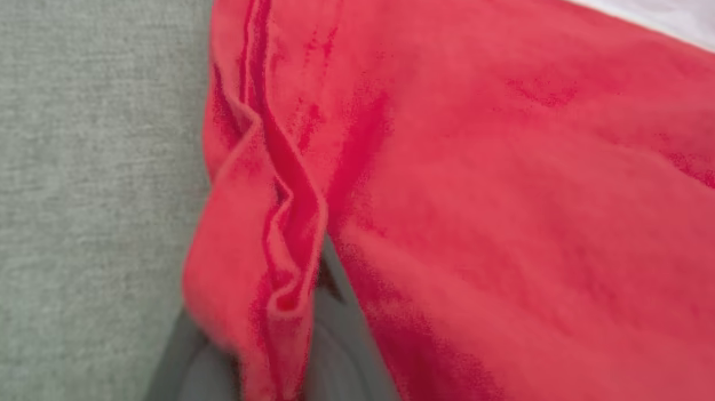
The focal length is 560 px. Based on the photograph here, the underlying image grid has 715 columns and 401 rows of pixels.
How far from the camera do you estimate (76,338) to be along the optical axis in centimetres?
8.6

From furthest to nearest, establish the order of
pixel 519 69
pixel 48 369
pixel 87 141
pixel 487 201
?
pixel 519 69 > pixel 487 201 > pixel 87 141 > pixel 48 369

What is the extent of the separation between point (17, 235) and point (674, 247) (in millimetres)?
129

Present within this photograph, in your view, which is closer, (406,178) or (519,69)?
(406,178)

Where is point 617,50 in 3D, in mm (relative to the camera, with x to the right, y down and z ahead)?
(75, -44, 171)

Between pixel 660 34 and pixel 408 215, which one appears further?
pixel 660 34

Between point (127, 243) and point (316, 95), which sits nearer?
point (127, 243)

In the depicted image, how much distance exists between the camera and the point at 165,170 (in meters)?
0.10

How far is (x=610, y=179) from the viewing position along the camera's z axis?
0.13 meters

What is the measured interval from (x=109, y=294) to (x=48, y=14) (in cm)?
7.2

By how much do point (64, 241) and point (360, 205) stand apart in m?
0.06

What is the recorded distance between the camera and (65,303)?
0.288 feet

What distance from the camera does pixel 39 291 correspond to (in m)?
0.09

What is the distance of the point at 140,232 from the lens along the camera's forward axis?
9.7 cm

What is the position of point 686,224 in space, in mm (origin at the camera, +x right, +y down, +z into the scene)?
(69, 5, 128)

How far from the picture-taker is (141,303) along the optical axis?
0.299 feet

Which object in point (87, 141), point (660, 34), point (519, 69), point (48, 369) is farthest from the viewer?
point (660, 34)

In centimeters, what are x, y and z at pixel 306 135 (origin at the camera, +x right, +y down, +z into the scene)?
(-1.2, -1.4, 12.3)

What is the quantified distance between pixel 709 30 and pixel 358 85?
0.13m

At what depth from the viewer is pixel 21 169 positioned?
9.8 cm

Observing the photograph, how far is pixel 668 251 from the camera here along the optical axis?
123 millimetres

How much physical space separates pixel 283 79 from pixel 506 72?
0.199ft

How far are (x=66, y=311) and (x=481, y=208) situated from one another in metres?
0.08
